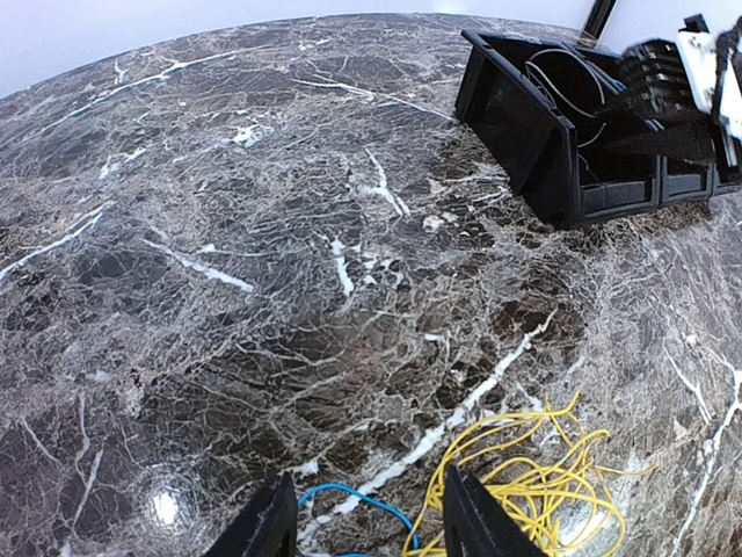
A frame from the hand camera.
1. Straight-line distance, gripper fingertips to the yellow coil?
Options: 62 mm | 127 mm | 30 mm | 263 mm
127 mm
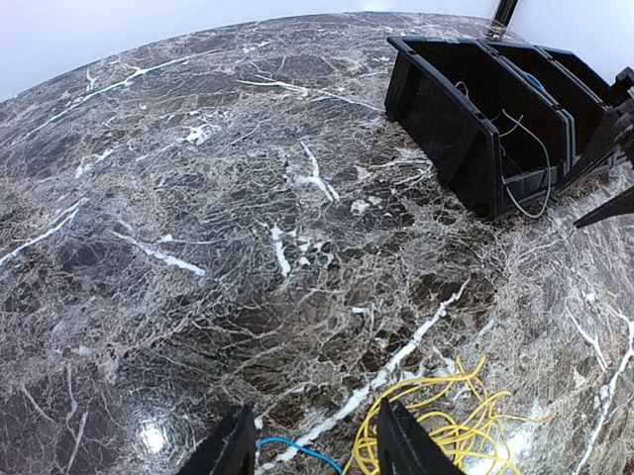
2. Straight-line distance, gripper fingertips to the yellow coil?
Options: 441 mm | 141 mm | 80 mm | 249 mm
141 mm
